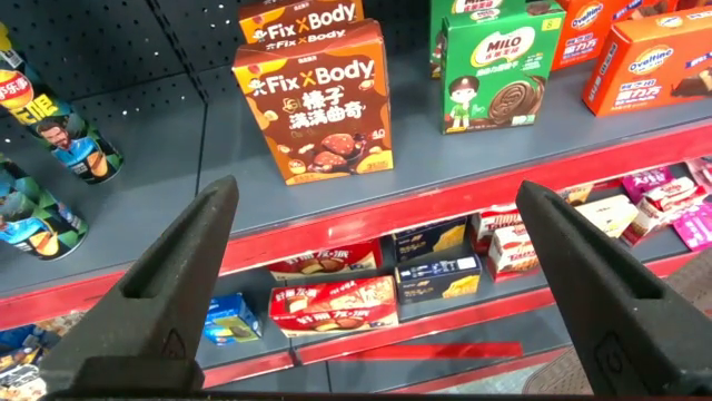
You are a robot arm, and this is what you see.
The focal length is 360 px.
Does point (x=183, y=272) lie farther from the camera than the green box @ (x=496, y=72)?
No.

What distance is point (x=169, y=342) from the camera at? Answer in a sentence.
Measured from the camera, point (x=169, y=342) is 75 mm away.

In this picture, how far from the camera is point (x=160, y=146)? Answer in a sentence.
The distance between the camera and point (x=160, y=146) comes out to 555 mm.

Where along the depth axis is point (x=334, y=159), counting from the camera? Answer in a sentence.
The estimated depth of point (x=334, y=159) from the camera is 421 mm.

